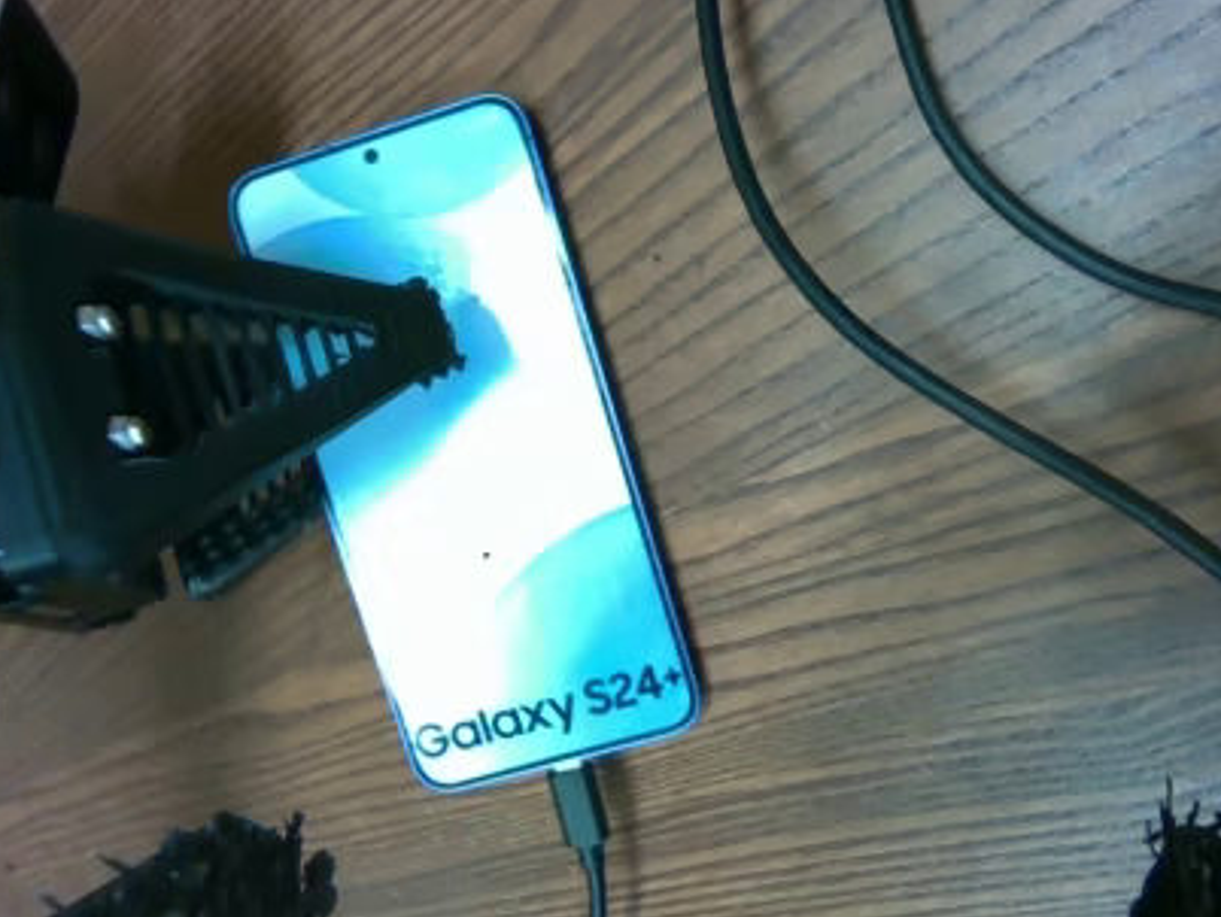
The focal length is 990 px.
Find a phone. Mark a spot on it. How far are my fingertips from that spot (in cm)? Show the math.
Where the fingertips would meet: pixel (727, 873), depth ≈ 9.5 cm
Phone: pixel (484, 499), depth ≈ 24.7 cm
Ahead = object depth - fingertip depth = 24.7 - 9.5 = 15.2 cm
Right of the fingertips ≈ -6.1 cm
Down from the fingertips ≈ -3.8 cm
Straight-line distance = sqrt(ahead^2 + right^2 + down^2) = sqrt(15.2^2 + (-6.1)^2 + (-3.8)^2) = 16.8 cm
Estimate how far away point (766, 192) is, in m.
0.21
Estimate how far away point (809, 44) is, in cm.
20.5
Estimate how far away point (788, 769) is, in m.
0.24
